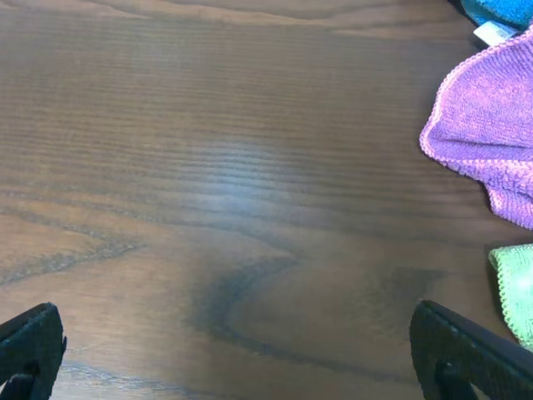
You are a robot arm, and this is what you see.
**How far apart are the fingertips and the purple cloth @ <506, 129>? (in inches) Return JSON.**
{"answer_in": 7.9}

